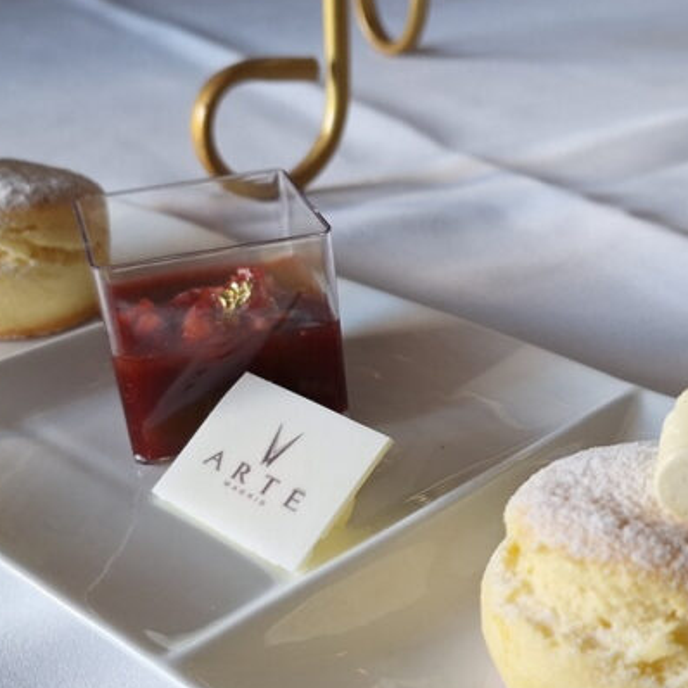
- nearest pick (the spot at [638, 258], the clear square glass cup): The clear square glass cup
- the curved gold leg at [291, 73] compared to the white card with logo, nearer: The white card with logo
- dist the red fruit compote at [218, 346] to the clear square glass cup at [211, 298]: 0.010 meters
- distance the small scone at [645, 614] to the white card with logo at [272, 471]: 0.089 meters
